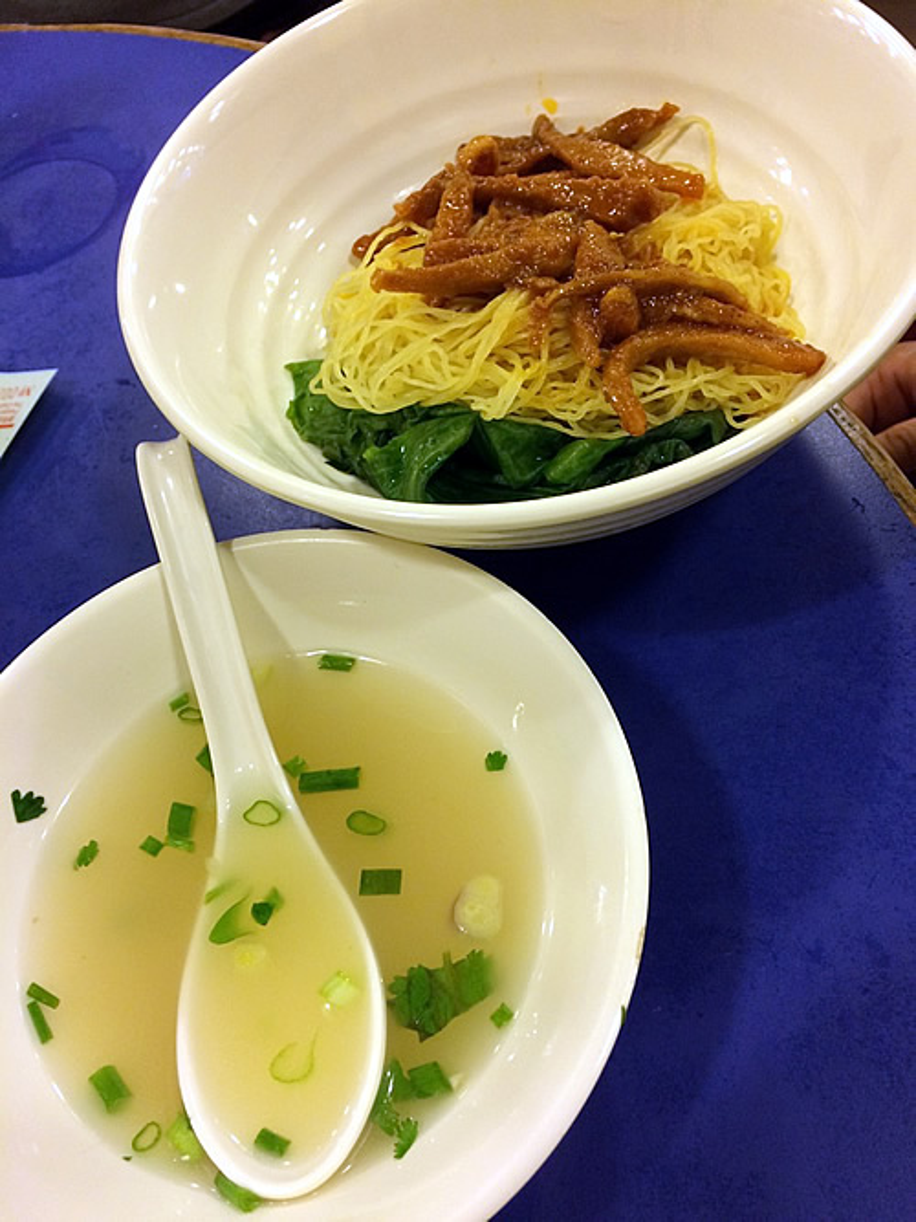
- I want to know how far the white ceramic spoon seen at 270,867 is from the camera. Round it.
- 25 cm
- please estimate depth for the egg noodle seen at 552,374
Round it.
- 27 cm
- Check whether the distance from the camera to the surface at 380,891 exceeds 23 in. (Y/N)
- N
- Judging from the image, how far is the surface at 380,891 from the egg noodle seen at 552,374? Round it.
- 11 cm
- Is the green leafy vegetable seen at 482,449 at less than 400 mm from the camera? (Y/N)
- Y
